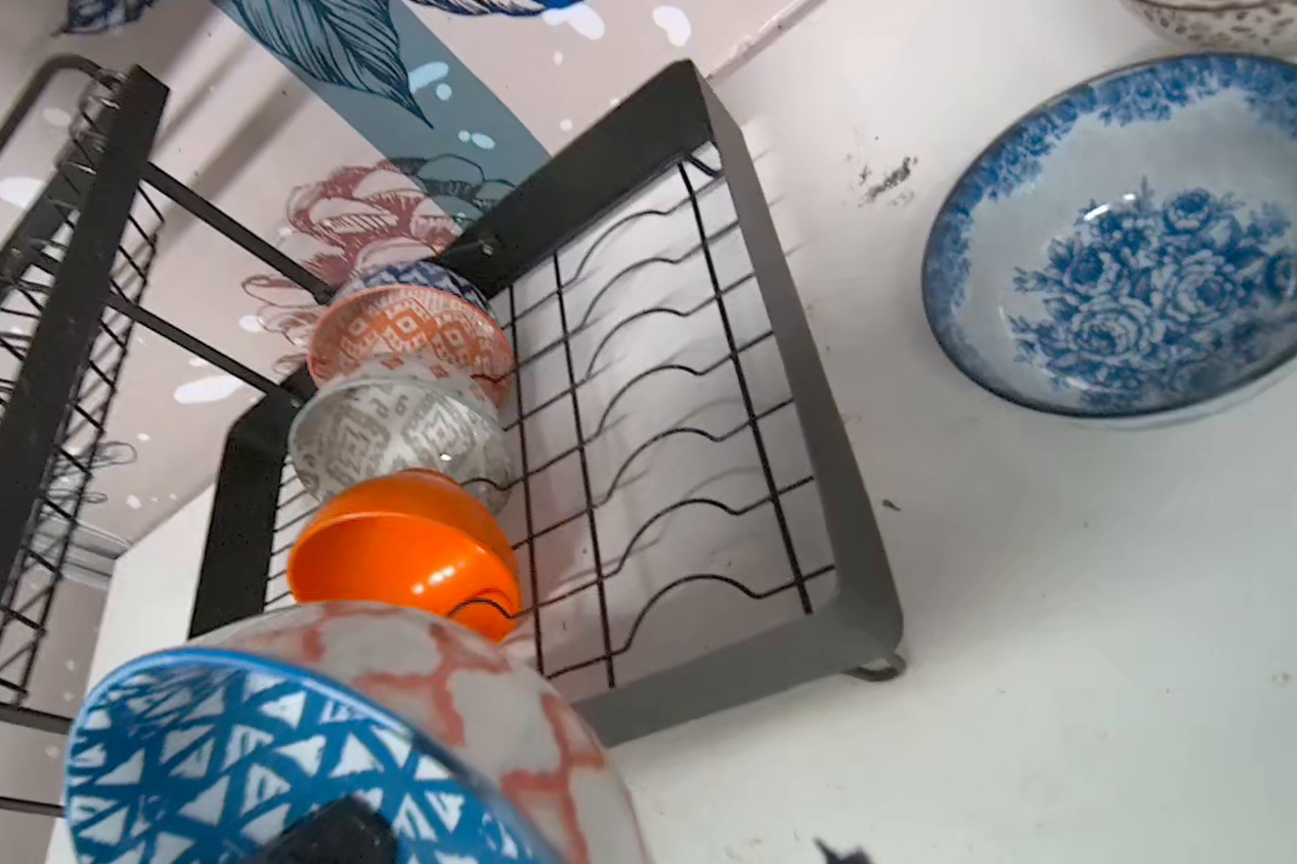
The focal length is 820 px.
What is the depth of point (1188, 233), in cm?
27.9
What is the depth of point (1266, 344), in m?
0.25
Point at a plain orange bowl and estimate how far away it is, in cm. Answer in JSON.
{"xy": [380, 551], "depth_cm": 40.5}
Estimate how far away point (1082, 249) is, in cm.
29.9
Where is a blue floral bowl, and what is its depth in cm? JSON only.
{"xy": [1156, 238], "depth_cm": 28.6}
